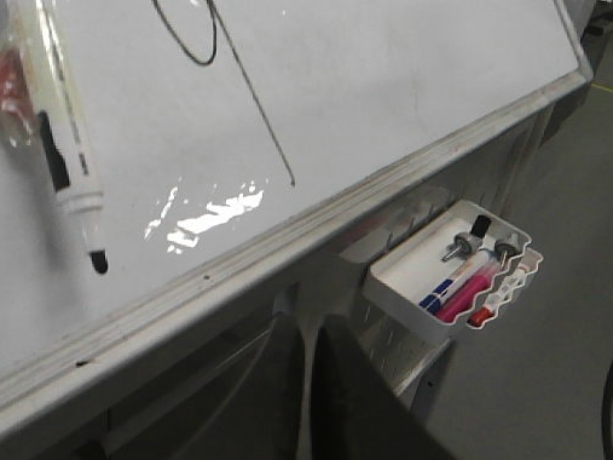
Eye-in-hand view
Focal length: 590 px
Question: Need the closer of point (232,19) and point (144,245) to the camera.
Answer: It's point (144,245).

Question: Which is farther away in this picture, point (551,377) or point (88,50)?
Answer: I'd go with point (551,377).

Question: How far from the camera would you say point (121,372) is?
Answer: It's about 230 mm away.

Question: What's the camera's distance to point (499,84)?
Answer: About 505 mm.

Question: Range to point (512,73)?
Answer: Around 526 mm.

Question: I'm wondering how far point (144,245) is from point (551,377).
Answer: approx 1513 mm

